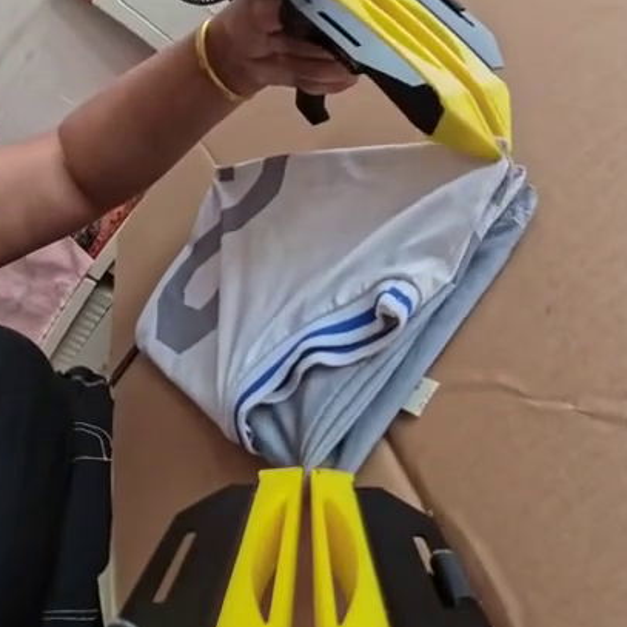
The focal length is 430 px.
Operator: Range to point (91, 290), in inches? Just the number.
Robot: 61.1
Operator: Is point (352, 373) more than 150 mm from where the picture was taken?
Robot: Yes.
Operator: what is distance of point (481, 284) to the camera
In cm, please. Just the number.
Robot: 28.9
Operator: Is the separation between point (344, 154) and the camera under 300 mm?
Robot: No.
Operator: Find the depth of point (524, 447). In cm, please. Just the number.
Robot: 21.2
